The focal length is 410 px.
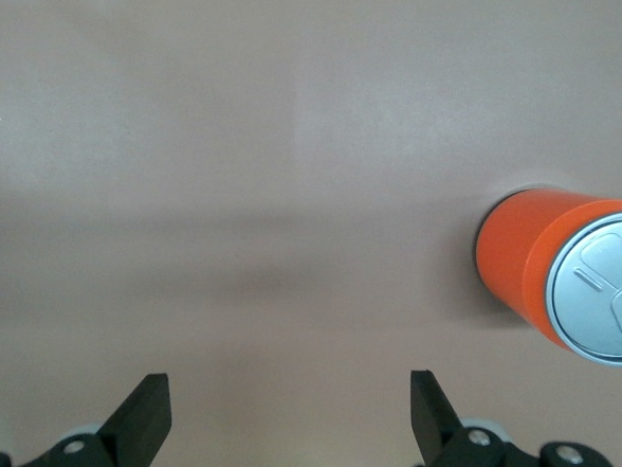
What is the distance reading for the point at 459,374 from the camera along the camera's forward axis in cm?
65.3

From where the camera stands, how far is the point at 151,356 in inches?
27.05

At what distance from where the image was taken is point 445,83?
57.4cm

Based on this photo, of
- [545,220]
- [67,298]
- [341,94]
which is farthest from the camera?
[67,298]

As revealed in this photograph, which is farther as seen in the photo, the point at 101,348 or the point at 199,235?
the point at 101,348

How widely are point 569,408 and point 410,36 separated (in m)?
0.63

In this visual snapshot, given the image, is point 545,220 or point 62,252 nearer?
point 545,220

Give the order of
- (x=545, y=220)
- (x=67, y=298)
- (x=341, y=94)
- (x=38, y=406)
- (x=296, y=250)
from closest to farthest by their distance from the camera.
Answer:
1. (x=545, y=220)
2. (x=341, y=94)
3. (x=296, y=250)
4. (x=67, y=298)
5. (x=38, y=406)

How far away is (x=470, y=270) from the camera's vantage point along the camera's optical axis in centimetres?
62.1

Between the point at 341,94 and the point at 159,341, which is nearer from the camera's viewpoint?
the point at 341,94

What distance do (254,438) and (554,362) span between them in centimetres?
50.8

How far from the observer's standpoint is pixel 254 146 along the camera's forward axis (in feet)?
2.00

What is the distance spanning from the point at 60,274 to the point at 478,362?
691 mm

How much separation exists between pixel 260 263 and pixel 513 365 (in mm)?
432

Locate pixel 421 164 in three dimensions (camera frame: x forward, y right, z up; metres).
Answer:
(0.598, 0.163, 0.101)

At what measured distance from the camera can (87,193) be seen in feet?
2.11

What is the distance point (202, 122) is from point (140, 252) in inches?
9.03

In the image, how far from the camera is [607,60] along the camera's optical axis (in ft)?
1.81

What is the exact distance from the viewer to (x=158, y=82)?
1.982 ft

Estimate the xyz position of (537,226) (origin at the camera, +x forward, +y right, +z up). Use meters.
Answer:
(0.460, 0.259, 0.009)

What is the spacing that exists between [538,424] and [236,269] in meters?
0.55

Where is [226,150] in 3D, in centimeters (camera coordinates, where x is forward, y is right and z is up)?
(61.5, -12.6, 12.4)

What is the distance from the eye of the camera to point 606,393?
63.9cm
